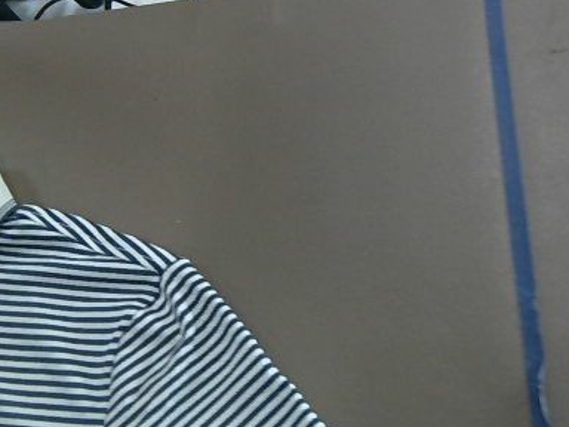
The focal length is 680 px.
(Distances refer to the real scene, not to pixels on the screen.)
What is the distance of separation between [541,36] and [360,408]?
238mm

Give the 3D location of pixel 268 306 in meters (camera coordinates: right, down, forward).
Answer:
(-0.008, 0.050, 0.372)

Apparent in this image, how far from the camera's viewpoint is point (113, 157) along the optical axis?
0.438m

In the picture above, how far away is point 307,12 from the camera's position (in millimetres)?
445

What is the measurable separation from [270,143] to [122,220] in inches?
3.91

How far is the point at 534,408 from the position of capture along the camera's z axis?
0.314 meters

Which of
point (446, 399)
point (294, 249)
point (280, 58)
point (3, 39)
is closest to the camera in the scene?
point (446, 399)

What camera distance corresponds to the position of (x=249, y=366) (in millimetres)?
354

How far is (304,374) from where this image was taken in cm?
35.2

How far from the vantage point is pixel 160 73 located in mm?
455

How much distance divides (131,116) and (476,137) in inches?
8.52

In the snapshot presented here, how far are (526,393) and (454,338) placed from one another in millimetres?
43

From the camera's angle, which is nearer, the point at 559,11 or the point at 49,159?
the point at 559,11

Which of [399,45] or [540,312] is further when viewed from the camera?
[399,45]

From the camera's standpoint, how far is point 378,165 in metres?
0.387

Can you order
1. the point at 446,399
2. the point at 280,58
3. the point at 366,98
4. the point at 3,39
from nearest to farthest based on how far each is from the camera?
the point at 446,399 < the point at 366,98 < the point at 280,58 < the point at 3,39

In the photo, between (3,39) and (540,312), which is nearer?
(540,312)

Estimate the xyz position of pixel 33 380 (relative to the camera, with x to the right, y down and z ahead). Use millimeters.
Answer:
(-137, 92, 389)

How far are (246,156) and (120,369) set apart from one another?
0.139 meters

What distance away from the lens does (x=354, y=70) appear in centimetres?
41.8

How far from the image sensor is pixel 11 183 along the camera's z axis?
1.481 ft

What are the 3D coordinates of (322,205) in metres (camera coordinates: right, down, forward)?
(0.021, -0.005, 0.387)

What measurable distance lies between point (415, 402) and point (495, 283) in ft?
0.239
